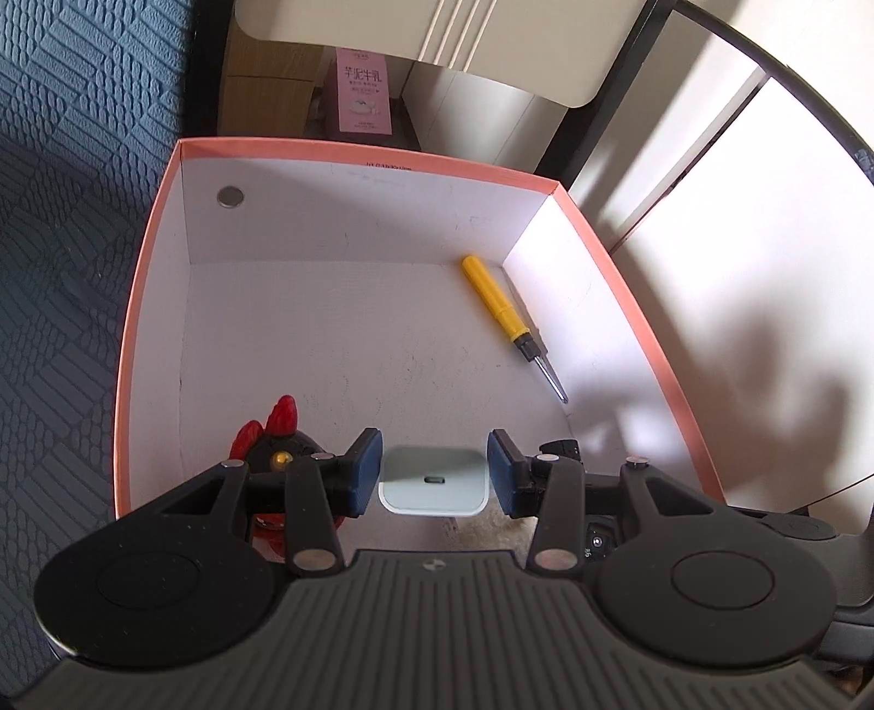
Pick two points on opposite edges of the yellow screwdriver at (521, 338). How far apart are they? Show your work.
Physical span: about 16.3 cm
Edge pixels: (465, 257), (566, 403)
Span in pixels = sqrt((566 - 465)^2 + (403 - 257)^2) = 178 px
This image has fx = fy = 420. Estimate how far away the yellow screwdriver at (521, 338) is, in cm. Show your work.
Depth = focal length * physical span / span in pixels = 420 * 16.3 / 178 = 38.5 cm
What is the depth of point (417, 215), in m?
0.33
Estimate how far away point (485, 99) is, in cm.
77.9
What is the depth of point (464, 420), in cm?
31.0
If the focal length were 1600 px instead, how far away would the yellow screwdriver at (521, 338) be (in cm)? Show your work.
Depth = focal length * physical span / span in pixels = 1600 * 16.3 / 178 = 146.5 cm
